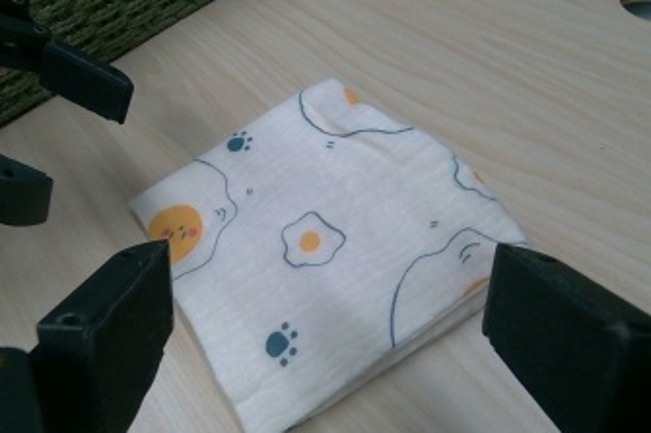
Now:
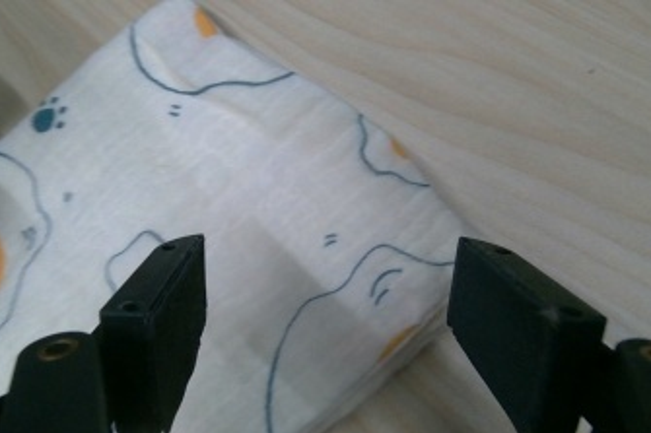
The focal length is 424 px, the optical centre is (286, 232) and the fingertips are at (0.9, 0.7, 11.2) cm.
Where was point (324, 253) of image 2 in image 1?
[430, 231]
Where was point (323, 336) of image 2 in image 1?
[429, 278]
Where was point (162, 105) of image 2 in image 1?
[321, 141]
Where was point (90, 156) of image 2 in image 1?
[268, 168]
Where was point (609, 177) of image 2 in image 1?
[614, 212]
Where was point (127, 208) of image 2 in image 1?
[297, 198]
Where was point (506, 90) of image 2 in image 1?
[545, 155]
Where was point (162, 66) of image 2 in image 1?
[321, 119]
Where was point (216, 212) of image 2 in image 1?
[358, 204]
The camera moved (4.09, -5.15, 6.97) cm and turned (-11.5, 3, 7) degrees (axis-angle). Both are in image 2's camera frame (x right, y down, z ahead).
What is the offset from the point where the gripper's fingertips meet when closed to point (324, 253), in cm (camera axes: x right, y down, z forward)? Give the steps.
Same point in image 1: (430, 231)
Lens distortion: small
Without the rotation = (430, 231) rotated by (11.5, -3, -7) degrees = (402, 129)
Shift in y = 129 − 253 = -124 px
Pixels from centre = 129 − 232 = -103 px
Depth = (focal length × move down − pixels from centre × move ahead) ÷ shift = (424 × (-5.15) − (-103) × 6.97) ÷ (-124) = (-2183.6 − (-717.91)) ÷ (-124) = -1465.69 ÷ (-124) = 11.8 cm
Right of the camera = (x − centre x) × depth ÷ focal length = (324 − 286) × 11.8 ÷ 424 = 1.1 cm
Down from the camera = (y − centre y) × depth ÷ focal length = (253 − 232) × 11.8 ÷ 424 = 0.6 cm
Offset = (right, down, depth) − fingertips = (1.1, 0.6, 11.8) − (0.9, 0.7, 11.2) = (0.2, -0.1, 0.6) cm
Would closing now pinch that exact spot? maybe
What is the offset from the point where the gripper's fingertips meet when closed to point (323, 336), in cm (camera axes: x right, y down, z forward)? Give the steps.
Same point in image 1: (429, 278)
Lens distortion: small
Without the rotation = (429, 278) rotated by (11.5, -3, -7) degrees = (404, 177)
Shift in y = 177 − 336 = -159 px
Pixels from centre = 177 − 232 = -55 px
Depth = (focal length × move down − pixels from centre × move ahead) ÷ shift = (424 × (-5.15) − (-55) × 6.97) ÷ (-159) = (-2183.6 − (-383.35)) ÷ (-159) = -1800.25 ÷ (-159) = 11.3 cm
Right of the camera = (x − centre x) × depth ÷ focal length = (323 − 286) × 11.3 ÷ 424 = 1.0 cm
Down from the camera = (y − centre y) × depth ÷ focal length = (336 − 232) × 11.3 ÷ 424 = 2.8 cm
Offset = (right, down, depth) − fingertips = (1.0, 2.8, 11.3) − (0.9, 0.7, 11.2) = (0.1, 2.1, 0.1) cm
Would closing now pinch that exact spot? no
